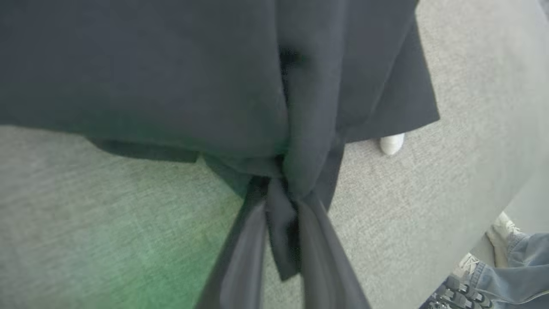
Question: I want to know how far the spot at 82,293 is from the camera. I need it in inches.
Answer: 2.8 in.

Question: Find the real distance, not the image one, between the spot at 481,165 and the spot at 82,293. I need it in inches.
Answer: 9.8 in.

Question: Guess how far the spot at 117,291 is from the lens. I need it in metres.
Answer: 0.074 m.

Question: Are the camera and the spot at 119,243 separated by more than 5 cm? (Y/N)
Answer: Y.

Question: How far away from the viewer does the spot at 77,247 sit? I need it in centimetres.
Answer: 7.1 cm.

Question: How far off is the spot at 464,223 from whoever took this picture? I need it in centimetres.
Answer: 14.7 cm.

